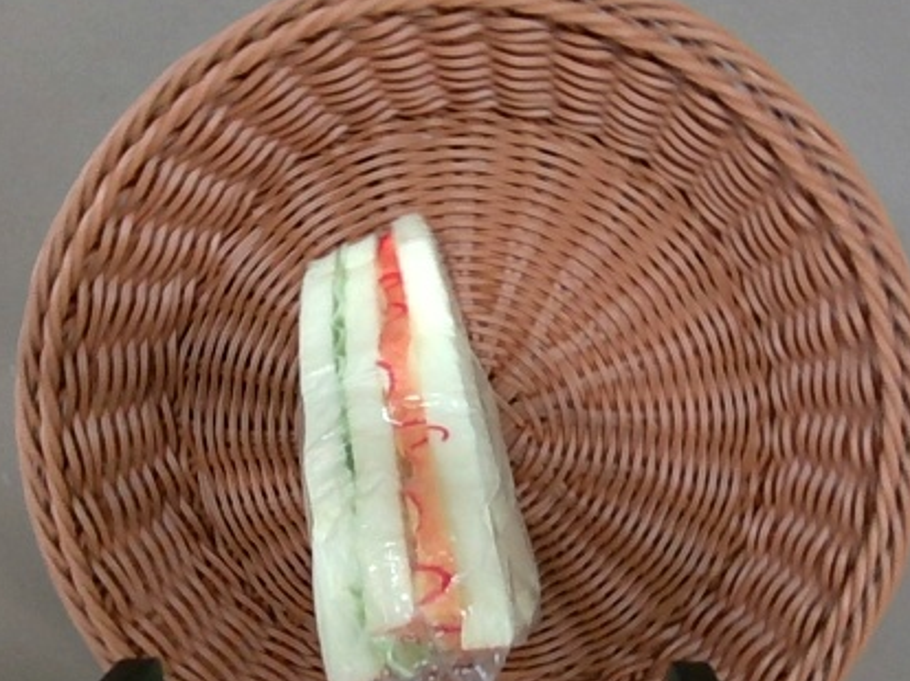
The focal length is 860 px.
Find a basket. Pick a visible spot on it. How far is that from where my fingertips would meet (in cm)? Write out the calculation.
Where the fingertips would meet: pixel (421, 675), depth ≈ 16.3 cm
Basket: pixel (678, 260), depth ≈ 30.2 cm
Ahead = object depth − fingertip depth = 30.2 − 16.3 = 13.9 cm
Right of the fingertips ≈ 8.0 cm
Down from the fingertips ≈ -10.3 cm
Total distance = √(ahead² + right² + down²) = √(13.9² + 8.0² + (-10.3)²) = 19.1 cm
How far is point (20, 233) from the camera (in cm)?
32.1
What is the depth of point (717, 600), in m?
0.318
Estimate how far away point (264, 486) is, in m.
0.322
